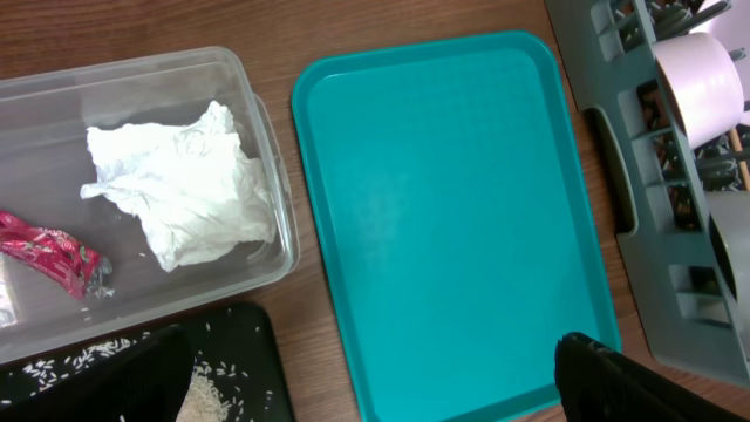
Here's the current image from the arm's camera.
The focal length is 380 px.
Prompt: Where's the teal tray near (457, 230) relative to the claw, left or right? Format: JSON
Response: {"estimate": "right"}

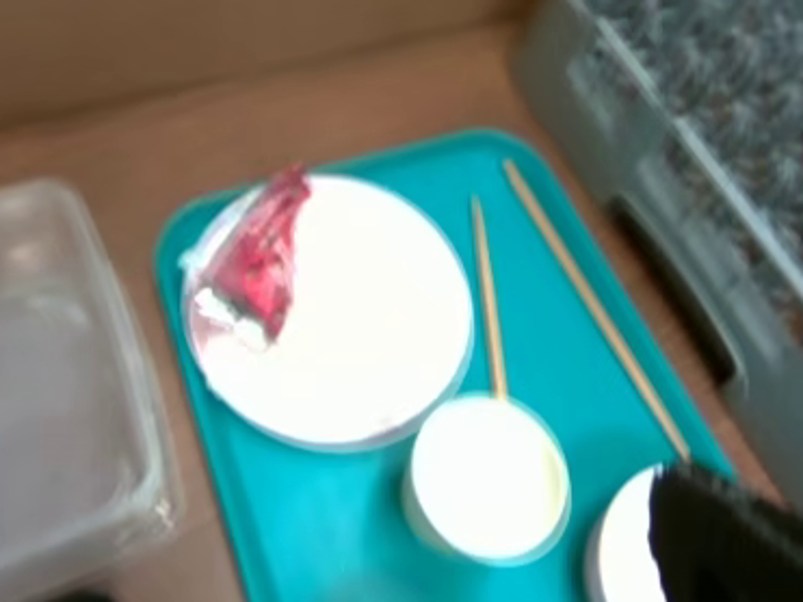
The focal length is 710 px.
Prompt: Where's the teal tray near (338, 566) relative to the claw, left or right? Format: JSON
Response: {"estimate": "right"}

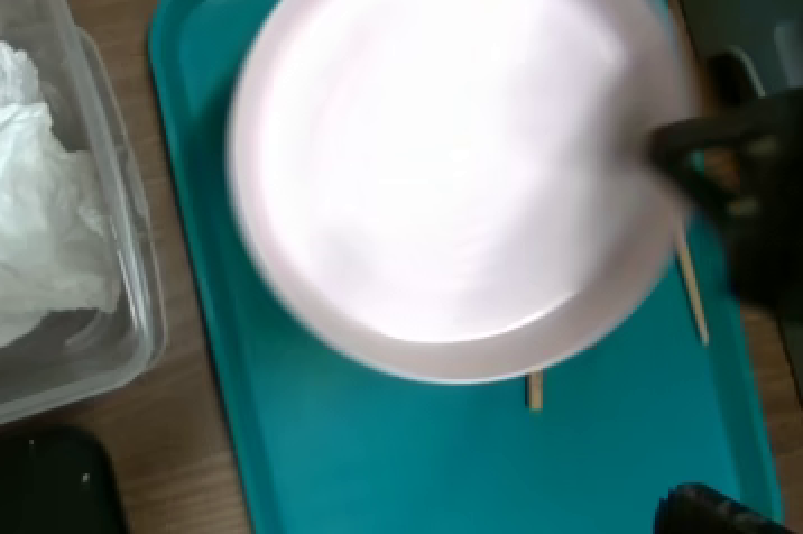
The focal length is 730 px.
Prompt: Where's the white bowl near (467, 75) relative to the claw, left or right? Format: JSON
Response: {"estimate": "right"}

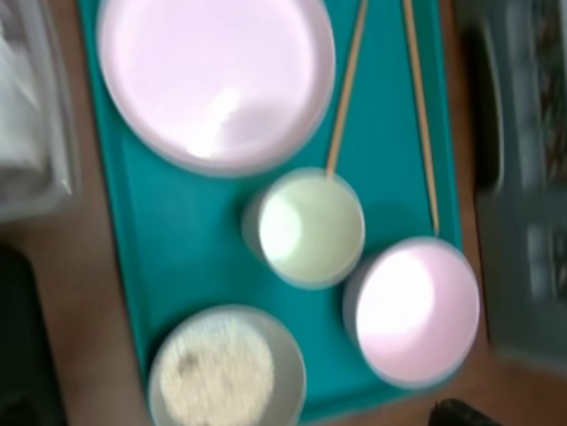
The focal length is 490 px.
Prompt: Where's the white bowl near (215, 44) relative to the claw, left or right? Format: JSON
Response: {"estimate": "left"}

